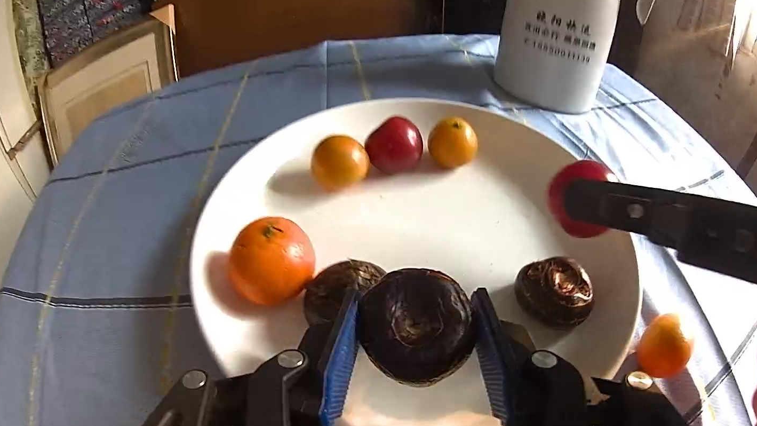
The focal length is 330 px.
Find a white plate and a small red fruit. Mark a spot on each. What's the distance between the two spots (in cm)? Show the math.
White plate: pixel (478, 220), depth ≈ 21.0 cm
Small red fruit: pixel (395, 146), depth ≈ 21.5 cm
Gap across the image ≈ 7.3 cm
Depth gap = 21.5 − 21.0 = 0.5 cm
Straight-line distance = √(gap across the image² + depth gap²) = √(7.3² + 0.5²) = 7.3 cm
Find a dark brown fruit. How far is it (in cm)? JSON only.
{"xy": [415, 331], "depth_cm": 9.7}
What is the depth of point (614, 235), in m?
0.18
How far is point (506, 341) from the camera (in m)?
0.09
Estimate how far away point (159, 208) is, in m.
0.21
